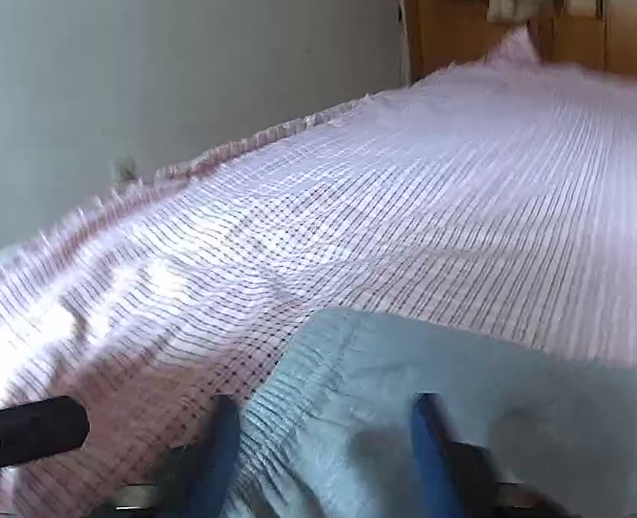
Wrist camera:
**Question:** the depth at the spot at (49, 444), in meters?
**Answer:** 0.13 m

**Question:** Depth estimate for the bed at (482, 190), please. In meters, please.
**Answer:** 0.42 m

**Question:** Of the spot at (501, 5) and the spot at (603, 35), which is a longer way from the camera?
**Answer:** the spot at (501, 5)

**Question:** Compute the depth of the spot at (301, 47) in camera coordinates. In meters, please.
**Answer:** 2.24 m

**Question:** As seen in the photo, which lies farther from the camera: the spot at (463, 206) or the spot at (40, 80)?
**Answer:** the spot at (40, 80)

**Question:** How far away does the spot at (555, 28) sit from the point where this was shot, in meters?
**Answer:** 2.35 m

